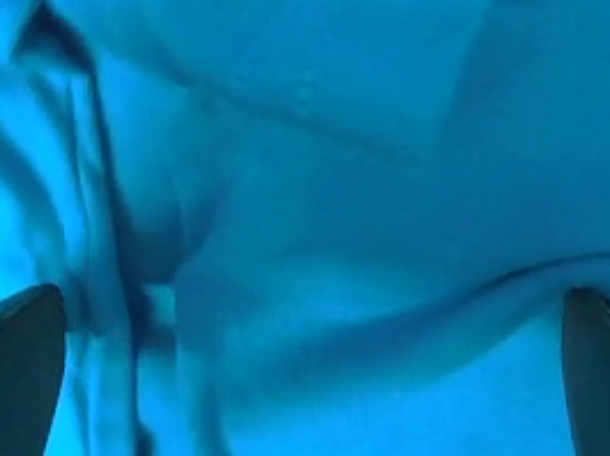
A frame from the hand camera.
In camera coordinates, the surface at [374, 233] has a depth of 5.5 in.
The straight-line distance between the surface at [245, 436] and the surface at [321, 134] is 2.3 in.
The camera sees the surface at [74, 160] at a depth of 5.6 in.
